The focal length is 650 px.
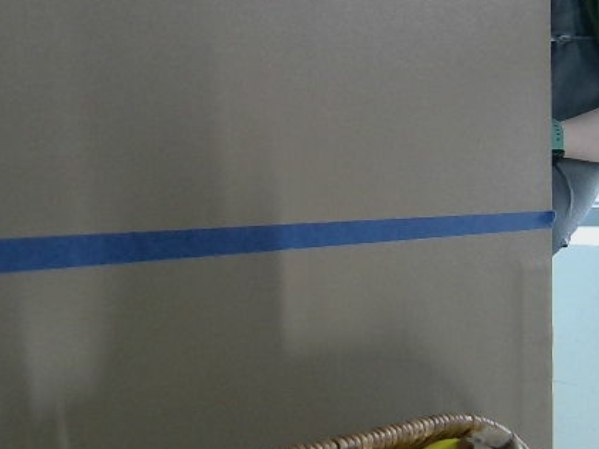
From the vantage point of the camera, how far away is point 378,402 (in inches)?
11.47

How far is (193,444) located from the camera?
0.228 metres

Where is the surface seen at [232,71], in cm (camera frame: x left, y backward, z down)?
(2.5, -24.0, -5.5)

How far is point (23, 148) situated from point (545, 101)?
297 millimetres

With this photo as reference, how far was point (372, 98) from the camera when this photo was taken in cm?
28.9

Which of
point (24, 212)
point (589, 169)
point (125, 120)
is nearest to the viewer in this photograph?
point (24, 212)

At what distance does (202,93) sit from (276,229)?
59 mm

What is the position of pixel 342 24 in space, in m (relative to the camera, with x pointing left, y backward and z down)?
(-0.018, -0.276, -0.083)

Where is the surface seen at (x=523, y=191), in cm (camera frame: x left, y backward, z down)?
(-12.4, -36.7, -1.8)

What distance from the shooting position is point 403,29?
301 mm

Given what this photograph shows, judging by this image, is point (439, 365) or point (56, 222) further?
point (439, 365)

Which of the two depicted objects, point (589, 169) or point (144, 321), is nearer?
point (144, 321)

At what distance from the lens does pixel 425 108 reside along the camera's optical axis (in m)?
0.312

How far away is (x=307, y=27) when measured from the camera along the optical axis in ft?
0.864

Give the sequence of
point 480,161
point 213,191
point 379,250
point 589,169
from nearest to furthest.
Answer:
point 213,191
point 379,250
point 480,161
point 589,169

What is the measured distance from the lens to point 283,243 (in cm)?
25.6

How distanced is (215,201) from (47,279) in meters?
0.065

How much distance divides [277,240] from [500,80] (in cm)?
17.2

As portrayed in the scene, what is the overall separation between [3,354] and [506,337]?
0.865ft

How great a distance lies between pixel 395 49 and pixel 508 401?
200 mm

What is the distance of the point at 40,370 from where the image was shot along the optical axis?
193mm

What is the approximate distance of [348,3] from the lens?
279 millimetres

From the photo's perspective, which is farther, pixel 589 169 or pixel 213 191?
pixel 589 169
